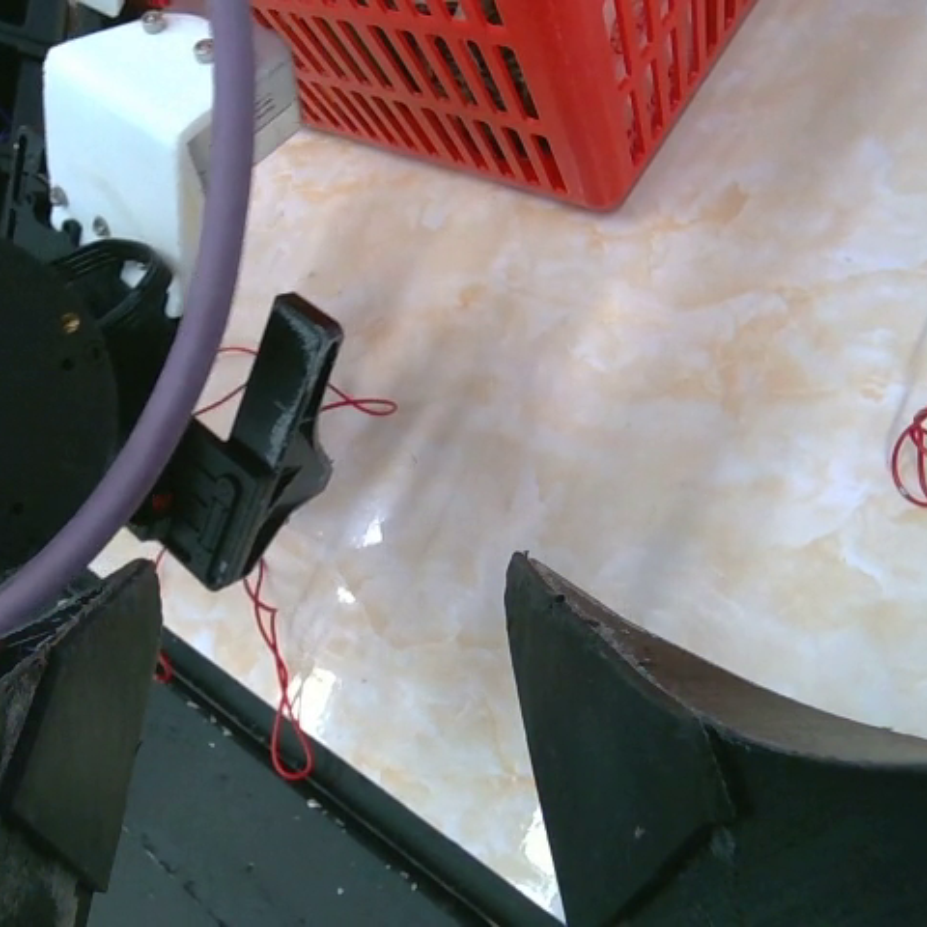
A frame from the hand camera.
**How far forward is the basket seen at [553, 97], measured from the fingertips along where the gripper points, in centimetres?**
Around 18.6 cm forward.

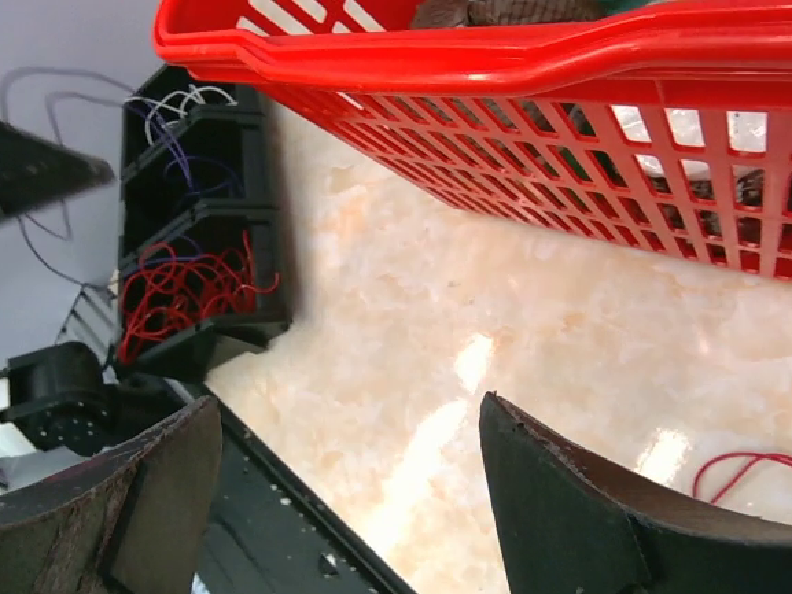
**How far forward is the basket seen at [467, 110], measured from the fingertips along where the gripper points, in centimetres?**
Around 12.2 cm forward.

